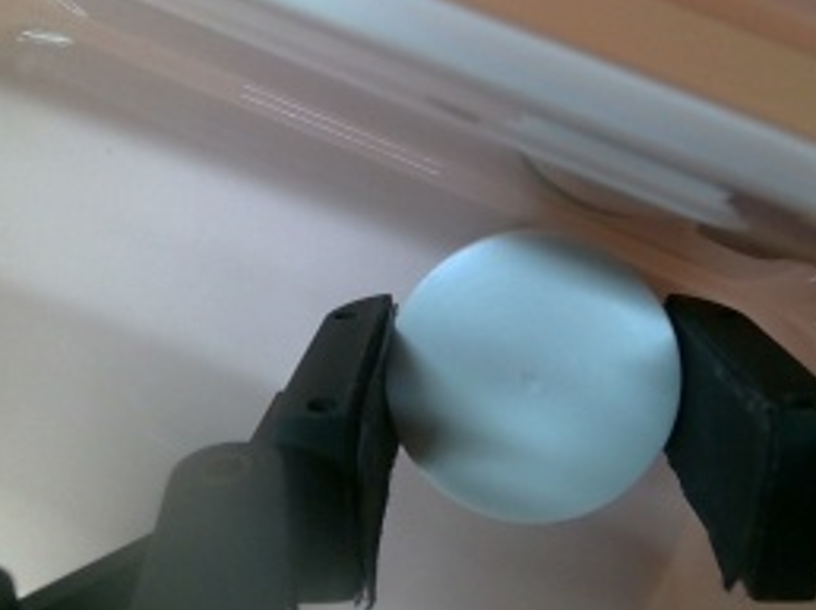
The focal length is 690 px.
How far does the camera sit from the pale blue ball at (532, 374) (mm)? 87
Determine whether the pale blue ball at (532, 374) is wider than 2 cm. yes
